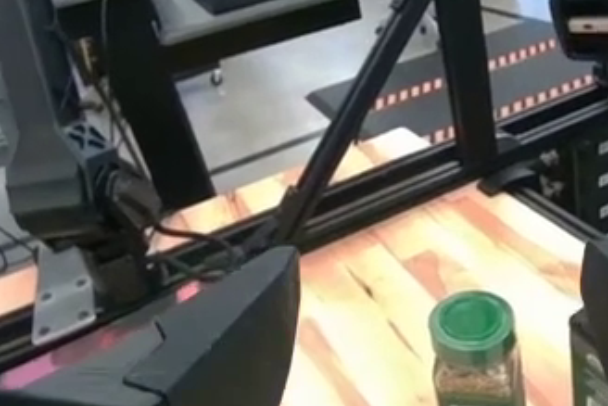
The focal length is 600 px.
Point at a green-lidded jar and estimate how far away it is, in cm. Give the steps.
Pixel: (473, 325)
Edges: (436, 389), (521, 376)
Apparent size = sqrt((521 - 436)^2 + (389 - 376)^2) = 86 px
Real size ≈ 4.4 cm
Depth = focal length * real size / apparent size = 600 * 4.4 / 86 = 30.7 cm
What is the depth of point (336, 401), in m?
0.41
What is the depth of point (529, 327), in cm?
44.2
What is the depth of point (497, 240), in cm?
54.4
